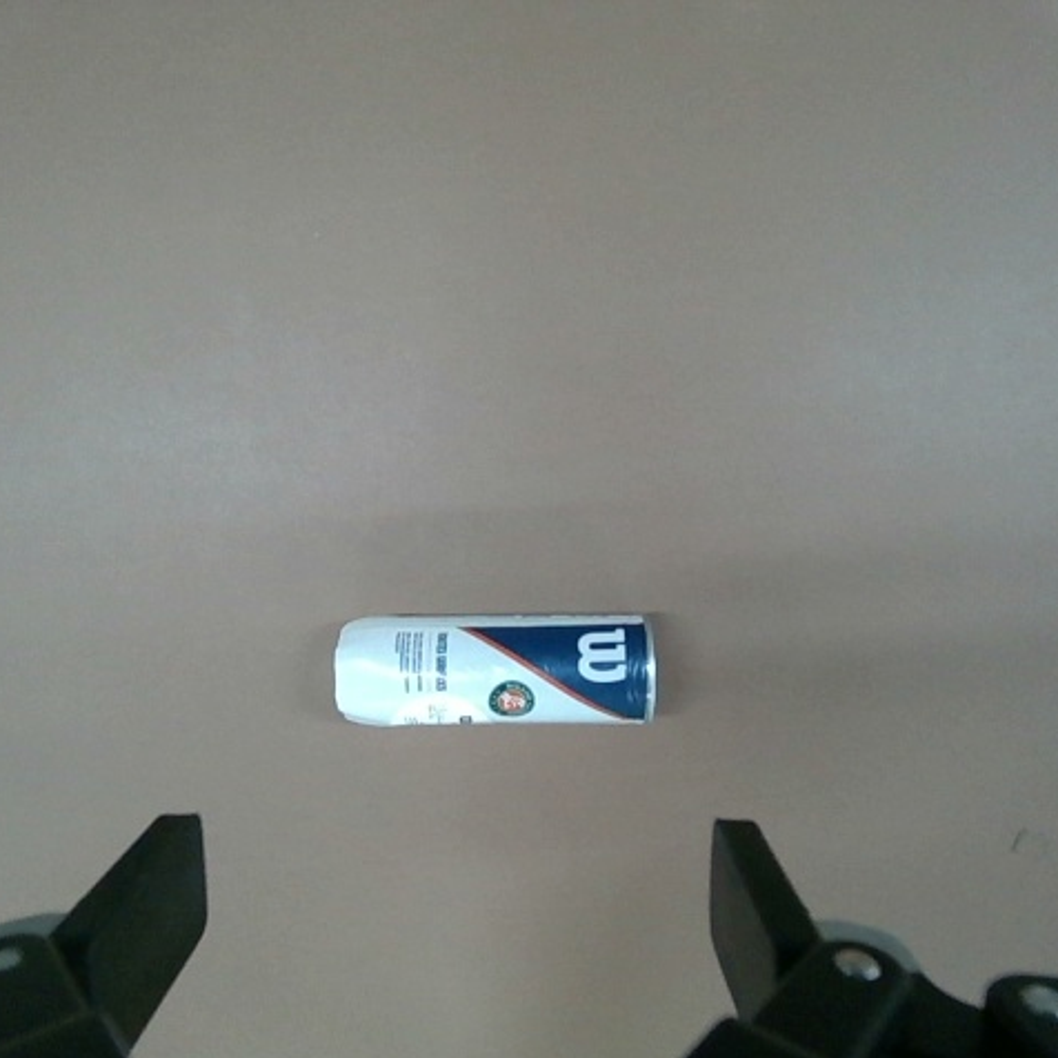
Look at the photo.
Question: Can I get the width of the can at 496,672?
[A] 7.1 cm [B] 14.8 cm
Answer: [A] 7.1 cm

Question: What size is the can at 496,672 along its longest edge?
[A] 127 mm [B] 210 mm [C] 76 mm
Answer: [B] 210 mm

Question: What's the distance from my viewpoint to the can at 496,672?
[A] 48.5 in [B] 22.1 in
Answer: [B] 22.1 in

